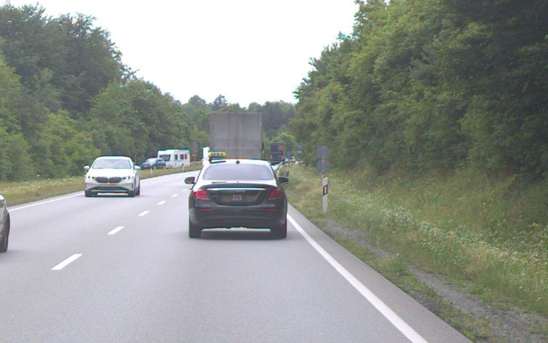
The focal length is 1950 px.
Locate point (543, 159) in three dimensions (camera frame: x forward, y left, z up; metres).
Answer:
(43.43, -5.96, 0.26)

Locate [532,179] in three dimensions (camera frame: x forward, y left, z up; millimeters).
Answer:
(44596, -5902, -171)

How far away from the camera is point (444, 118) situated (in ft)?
214

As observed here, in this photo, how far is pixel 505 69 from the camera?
38.4 m

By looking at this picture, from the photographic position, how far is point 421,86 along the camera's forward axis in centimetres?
7247

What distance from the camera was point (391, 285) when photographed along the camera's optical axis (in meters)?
23.0

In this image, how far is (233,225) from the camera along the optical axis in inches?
1365

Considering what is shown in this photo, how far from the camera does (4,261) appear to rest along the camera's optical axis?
91.1 ft

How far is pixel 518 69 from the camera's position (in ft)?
128

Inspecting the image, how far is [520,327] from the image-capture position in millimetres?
18363

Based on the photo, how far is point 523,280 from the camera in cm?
2300
